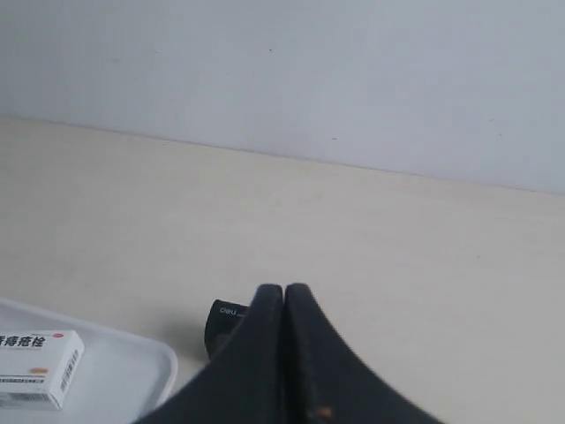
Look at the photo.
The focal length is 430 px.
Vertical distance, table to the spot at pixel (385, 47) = 18.6 cm
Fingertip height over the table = 28.3 cm
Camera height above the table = 38.6 cm
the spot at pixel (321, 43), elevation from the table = 18.4 cm
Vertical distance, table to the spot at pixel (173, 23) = 19.2 cm
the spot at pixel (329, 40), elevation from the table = 18.8 cm
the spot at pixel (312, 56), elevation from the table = 16.6 cm
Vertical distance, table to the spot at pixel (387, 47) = 18.6 cm
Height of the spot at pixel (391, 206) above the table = 0.0 cm
